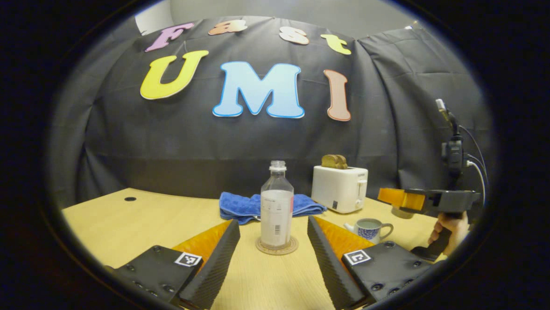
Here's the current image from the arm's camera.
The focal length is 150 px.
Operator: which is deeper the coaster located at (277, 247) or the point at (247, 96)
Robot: the point at (247, 96)
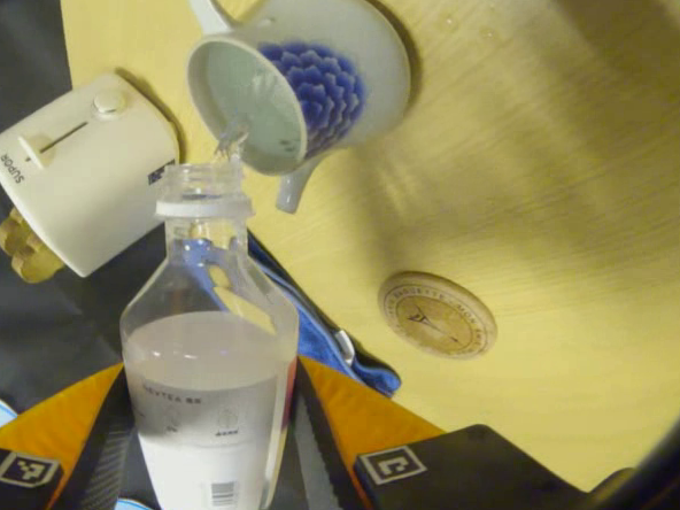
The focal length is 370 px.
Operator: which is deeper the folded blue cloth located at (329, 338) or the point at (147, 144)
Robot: the folded blue cloth located at (329, 338)
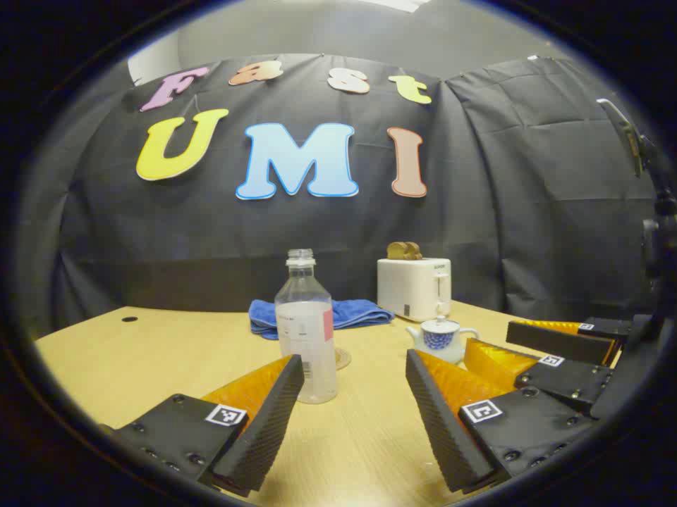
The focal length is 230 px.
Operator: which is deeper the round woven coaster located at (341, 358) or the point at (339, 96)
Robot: the point at (339, 96)
